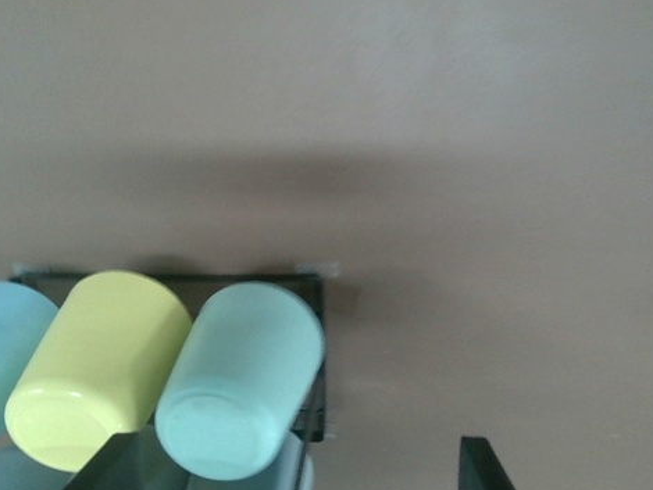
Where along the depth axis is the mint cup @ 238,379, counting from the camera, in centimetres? 24.2 cm
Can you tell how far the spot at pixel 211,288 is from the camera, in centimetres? 39.4 cm
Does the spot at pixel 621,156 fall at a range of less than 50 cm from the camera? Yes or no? yes
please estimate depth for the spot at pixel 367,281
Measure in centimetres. 38.7 cm
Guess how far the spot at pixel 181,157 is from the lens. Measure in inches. 14.7 in
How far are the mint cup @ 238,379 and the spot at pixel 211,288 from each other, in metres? 0.161 m
